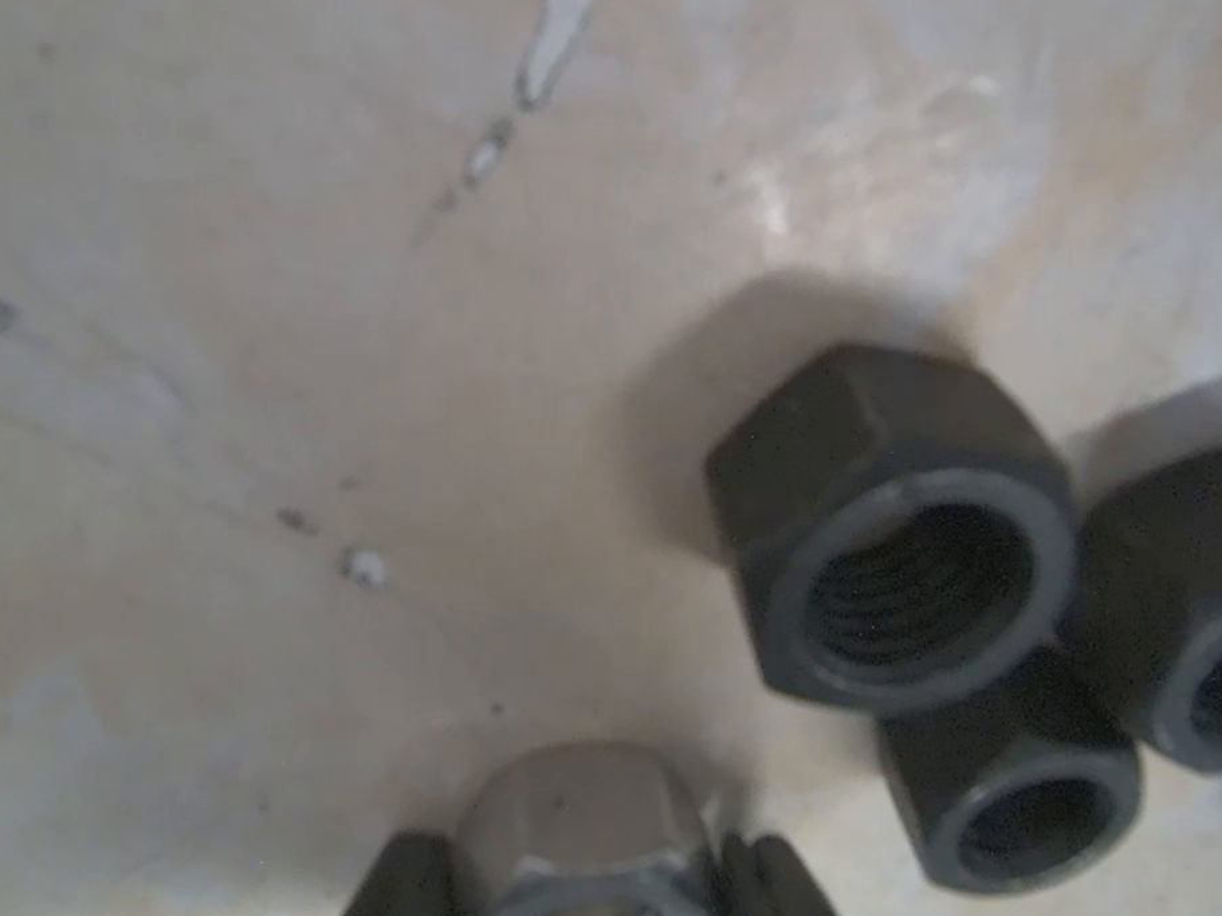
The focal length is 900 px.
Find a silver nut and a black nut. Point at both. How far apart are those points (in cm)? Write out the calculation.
Silver nut: pixel (542, 873), depth ≈ 8.0 cm
Black nut: pixel (891, 498), depth ≈ 5.8 cm
Difference in the image plane ≈ 4.2 cm
Depth difference = 8.0 − 5.8 = 2.2 cm
Total distance = √(difference in the image plane² + depth difference²) = √(4.2² + 2.2²) = 4.7 cm
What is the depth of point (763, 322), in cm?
6.6
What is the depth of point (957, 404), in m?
0.062
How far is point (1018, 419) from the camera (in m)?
0.062
